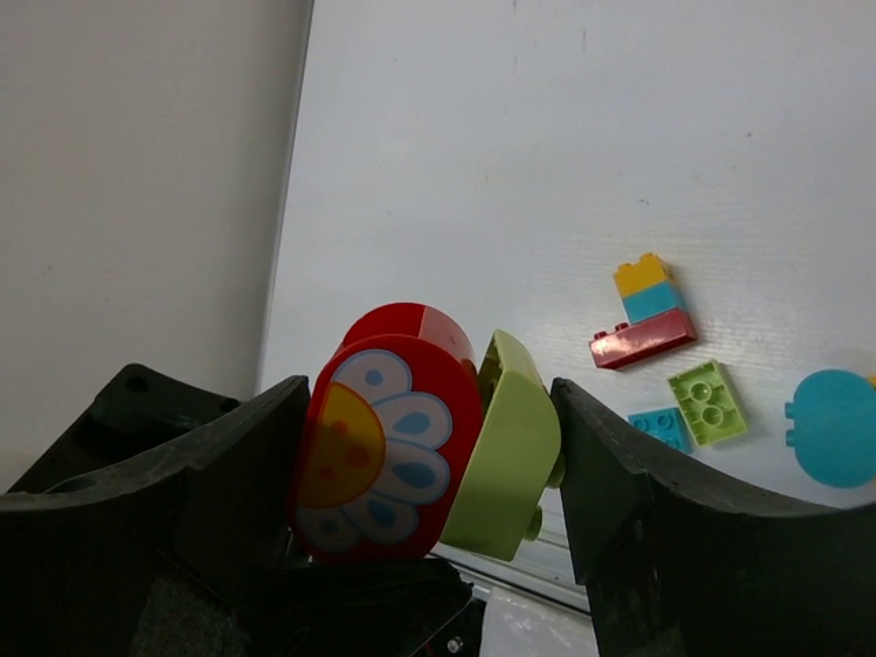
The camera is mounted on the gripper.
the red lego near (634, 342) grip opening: 2.3cm
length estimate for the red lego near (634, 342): 6.6cm
